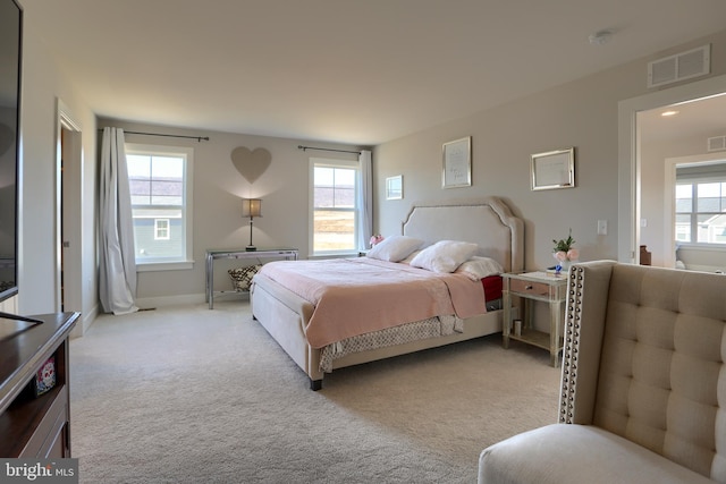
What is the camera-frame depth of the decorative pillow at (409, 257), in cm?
446.1
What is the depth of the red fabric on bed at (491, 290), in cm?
350.2
